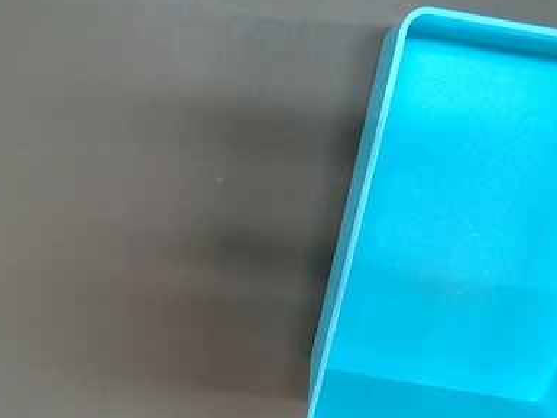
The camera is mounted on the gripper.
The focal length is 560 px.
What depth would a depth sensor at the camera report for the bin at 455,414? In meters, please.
0.487
